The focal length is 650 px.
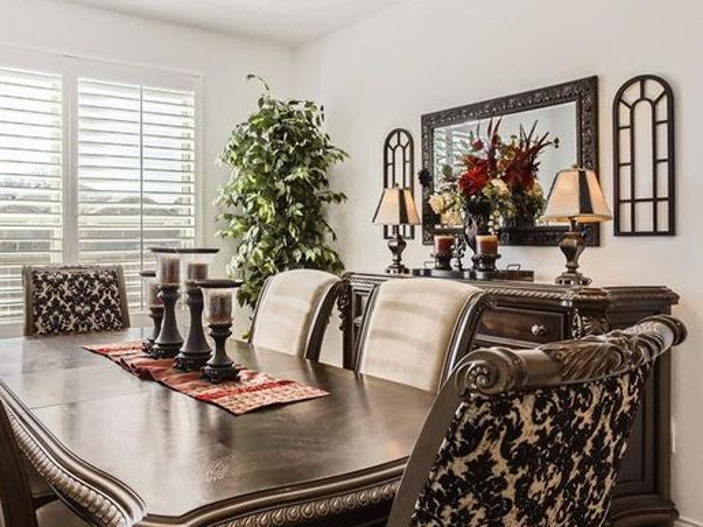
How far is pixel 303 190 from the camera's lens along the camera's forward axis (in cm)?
434

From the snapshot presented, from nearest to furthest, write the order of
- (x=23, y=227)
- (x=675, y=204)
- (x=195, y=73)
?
(x=675, y=204) < (x=23, y=227) < (x=195, y=73)

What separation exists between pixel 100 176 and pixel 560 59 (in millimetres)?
2763

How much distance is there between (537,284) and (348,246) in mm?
1956

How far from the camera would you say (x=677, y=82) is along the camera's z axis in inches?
113

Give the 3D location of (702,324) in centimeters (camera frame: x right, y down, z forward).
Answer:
(142, 24, 284)

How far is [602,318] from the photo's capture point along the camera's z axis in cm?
264

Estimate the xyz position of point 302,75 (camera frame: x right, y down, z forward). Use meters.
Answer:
(-0.39, -1.46, 4.99)

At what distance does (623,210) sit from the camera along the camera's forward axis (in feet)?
10.1

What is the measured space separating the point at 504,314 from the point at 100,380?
1743mm

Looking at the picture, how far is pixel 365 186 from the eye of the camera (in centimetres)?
446

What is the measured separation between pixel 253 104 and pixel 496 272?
2.47m

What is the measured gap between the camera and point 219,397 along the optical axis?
5.63ft

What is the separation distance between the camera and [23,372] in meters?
2.04

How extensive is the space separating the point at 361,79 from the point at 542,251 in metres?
1.83

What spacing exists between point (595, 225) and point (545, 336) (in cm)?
72

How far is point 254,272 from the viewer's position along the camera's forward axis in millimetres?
4384

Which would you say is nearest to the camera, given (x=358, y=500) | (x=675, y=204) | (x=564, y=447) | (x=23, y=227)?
(x=564, y=447)

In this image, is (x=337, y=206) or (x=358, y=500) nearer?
(x=358, y=500)

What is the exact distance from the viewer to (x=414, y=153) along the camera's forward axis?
4.06 metres

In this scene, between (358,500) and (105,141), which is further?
(105,141)

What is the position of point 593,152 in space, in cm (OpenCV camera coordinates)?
(111, -52, 313)
